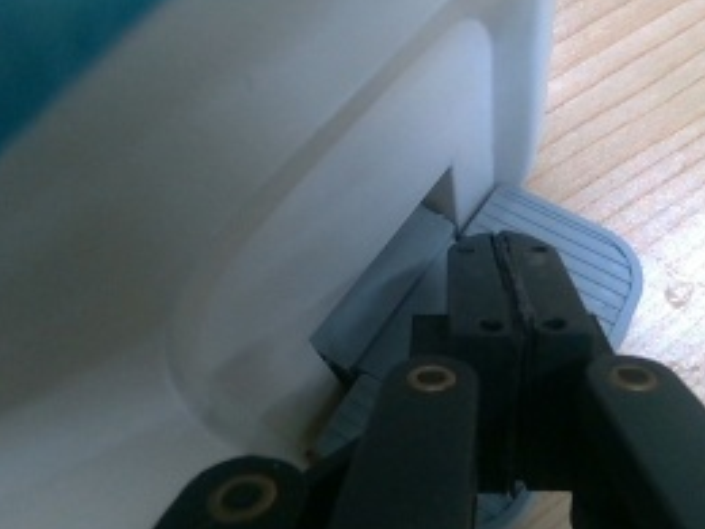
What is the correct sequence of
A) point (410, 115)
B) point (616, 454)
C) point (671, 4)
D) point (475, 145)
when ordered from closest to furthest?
point (616, 454), point (410, 115), point (475, 145), point (671, 4)

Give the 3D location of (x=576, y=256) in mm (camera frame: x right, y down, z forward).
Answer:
(41, -1, 104)

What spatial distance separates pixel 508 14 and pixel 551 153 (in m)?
0.055

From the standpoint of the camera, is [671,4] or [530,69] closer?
[530,69]

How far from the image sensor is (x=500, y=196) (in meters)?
0.116

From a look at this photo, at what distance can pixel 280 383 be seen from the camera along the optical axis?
0.089m

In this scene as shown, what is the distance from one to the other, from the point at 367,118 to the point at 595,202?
7.4cm

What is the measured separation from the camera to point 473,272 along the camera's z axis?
0.284 feet

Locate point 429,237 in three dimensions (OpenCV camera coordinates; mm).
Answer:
(13, -5, 100)

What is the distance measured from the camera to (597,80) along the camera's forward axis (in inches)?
5.71

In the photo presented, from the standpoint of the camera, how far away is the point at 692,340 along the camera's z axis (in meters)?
0.109

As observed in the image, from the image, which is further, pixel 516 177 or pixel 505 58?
pixel 516 177

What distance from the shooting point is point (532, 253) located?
0.089 m

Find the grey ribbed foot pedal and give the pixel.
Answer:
(568,250)

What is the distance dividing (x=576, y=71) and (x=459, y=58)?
7.7cm

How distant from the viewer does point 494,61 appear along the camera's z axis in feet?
0.318

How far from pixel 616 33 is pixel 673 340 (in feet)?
0.294

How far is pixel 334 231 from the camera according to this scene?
3.37 inches
